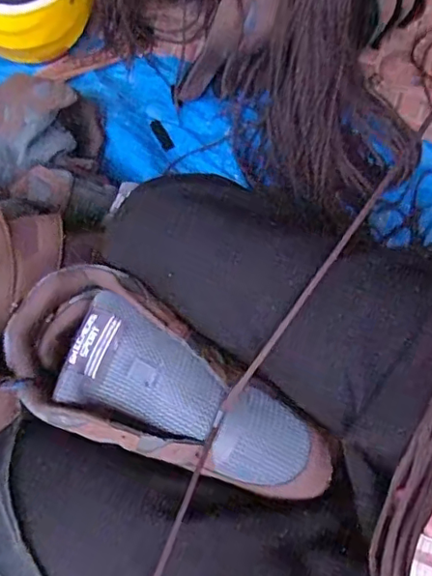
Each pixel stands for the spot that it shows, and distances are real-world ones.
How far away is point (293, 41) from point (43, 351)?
57.8 centimetres

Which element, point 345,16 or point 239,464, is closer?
point 239,464

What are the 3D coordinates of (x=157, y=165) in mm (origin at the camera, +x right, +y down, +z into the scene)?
(-90, -187, 832)

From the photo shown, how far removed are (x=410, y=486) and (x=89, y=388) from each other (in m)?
0.21

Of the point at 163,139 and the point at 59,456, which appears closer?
the point at 59,456

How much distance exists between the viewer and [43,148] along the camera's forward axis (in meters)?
0.74

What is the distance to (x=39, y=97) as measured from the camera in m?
0.73

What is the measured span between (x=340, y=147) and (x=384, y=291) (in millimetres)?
465

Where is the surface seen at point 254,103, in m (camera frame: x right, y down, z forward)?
(0.059, -0.282, 0.829)

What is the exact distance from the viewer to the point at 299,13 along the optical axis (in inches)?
29.14

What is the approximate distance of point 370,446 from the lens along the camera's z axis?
0.37m

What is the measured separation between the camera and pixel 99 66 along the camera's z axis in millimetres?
891

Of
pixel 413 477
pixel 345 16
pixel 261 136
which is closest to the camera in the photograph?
pixel 413 477

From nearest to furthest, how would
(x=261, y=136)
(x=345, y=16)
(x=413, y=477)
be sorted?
(x=413, y=477) → (x=345, y=16) → (x=261, y=136)

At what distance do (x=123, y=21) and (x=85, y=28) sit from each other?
6.4 cm

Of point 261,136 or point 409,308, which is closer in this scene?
point 409,308

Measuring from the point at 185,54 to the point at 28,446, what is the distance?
0.72 m

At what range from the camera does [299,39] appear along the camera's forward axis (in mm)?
750

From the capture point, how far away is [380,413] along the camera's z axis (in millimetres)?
369

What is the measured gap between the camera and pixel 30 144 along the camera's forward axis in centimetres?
73.0

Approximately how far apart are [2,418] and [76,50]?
694 millimetres

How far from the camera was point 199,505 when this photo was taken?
36.8 centimetres

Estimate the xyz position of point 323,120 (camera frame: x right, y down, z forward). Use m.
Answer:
(0.155, -0.242, 0.781)
